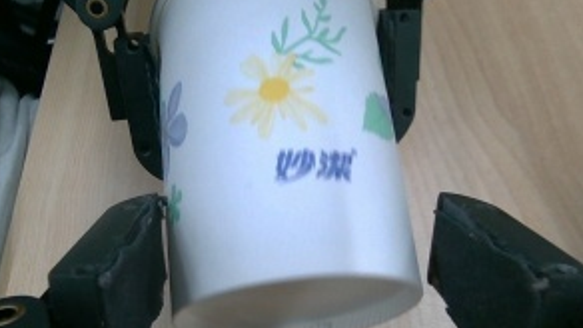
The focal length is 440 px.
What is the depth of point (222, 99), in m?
0.08
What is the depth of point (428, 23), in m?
0.25
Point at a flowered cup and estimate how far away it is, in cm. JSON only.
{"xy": [294, 259], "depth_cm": 6.8}
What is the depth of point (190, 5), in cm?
9.2
